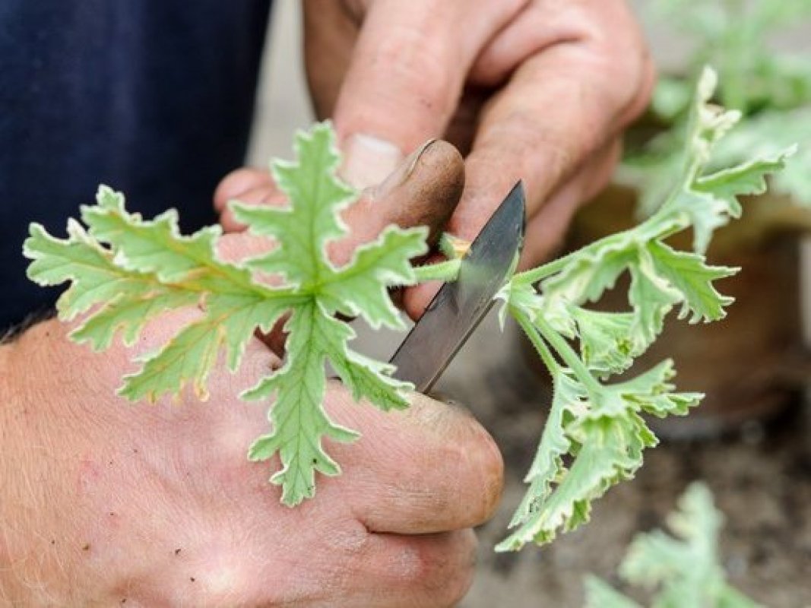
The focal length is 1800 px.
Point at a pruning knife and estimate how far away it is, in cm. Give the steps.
Pixel: (464, 296)
Endpoints: (409, 381), (522, 185)
Size in pixels = sqrt((522 - 409)^2 + (381 - 185)^2) = 226 px
Actual size ≈ 4.6 cm
Depth = focal length * actual size / size in pixels = 1800 * 4.6 / 226 = 36.6 cm
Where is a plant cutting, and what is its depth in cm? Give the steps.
Pixel: (325, 291)
Endpoints: (30, 274), (717, 319)
Size in pixels = sqrt((717 - 30)^2 + (319 - 274)^2) = 688 px
Actual size ≈ 12.9 cm
Depth = focal length * actual size / size in pixels = 1800 * 12.9 / 688 = 33.8 cm
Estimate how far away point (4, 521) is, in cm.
38.5
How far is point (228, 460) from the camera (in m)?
0.377
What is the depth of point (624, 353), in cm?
35.8
